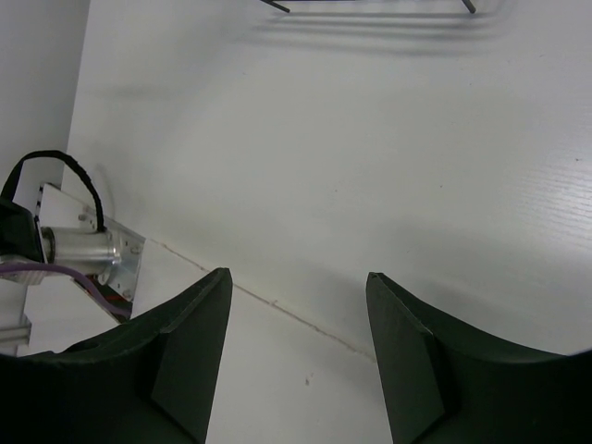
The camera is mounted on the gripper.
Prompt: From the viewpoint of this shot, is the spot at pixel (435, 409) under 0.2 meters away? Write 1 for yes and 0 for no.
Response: 1

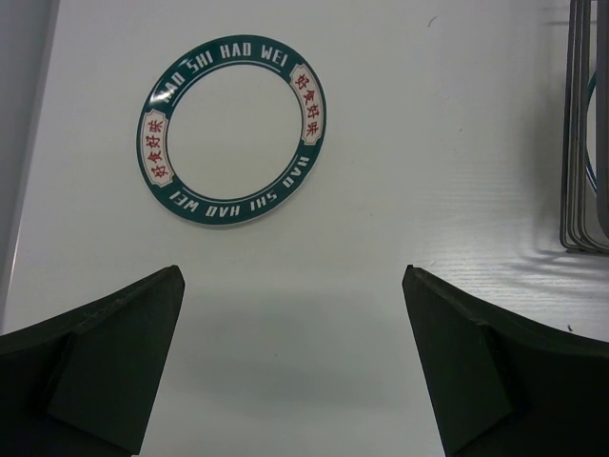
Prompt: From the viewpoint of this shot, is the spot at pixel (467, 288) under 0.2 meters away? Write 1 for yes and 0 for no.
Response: 0

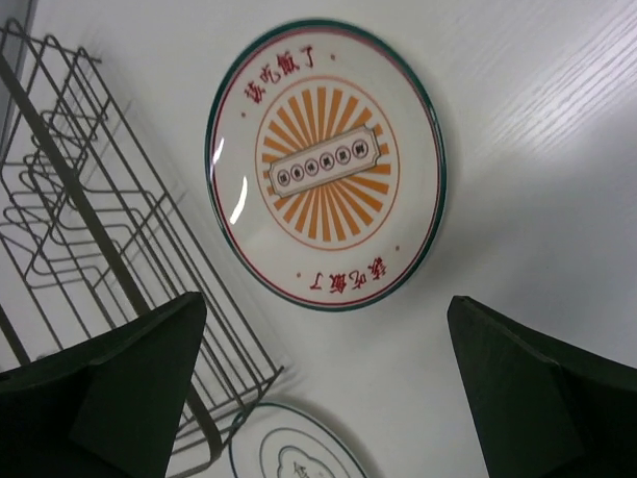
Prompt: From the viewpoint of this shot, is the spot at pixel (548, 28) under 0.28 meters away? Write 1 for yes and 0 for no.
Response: 1

